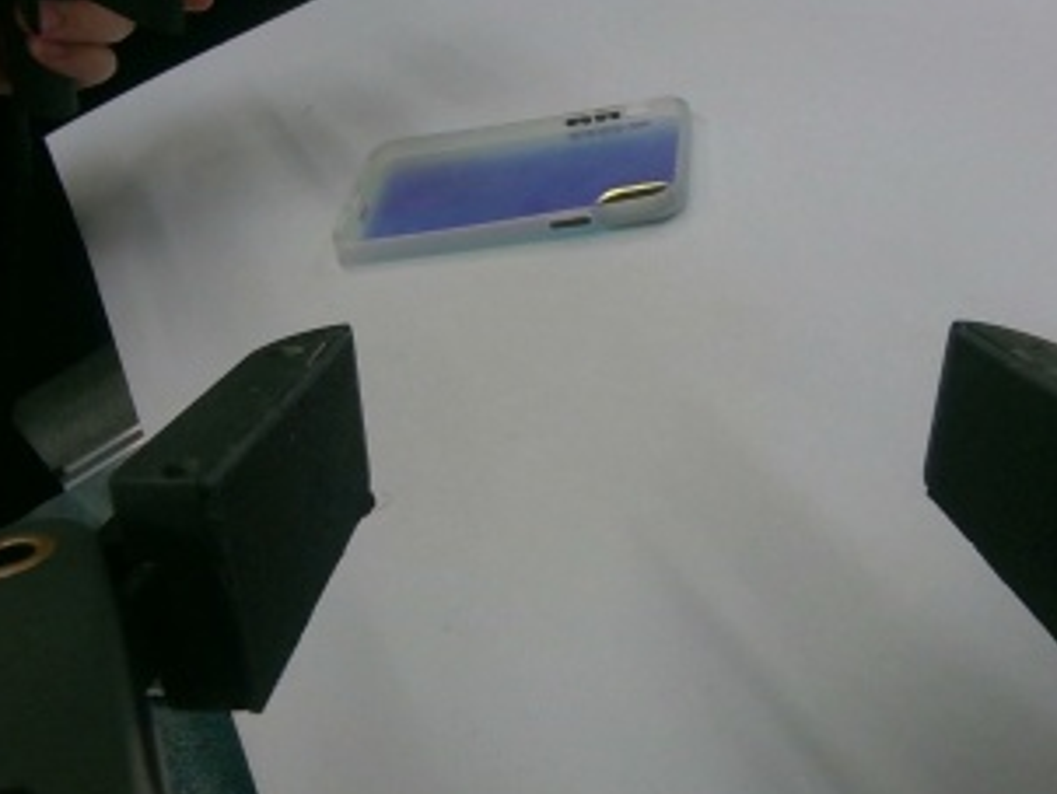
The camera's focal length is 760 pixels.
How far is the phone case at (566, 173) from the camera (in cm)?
33.8
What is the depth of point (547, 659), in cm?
18.5
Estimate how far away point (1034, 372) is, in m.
0.088
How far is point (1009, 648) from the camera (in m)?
0.161
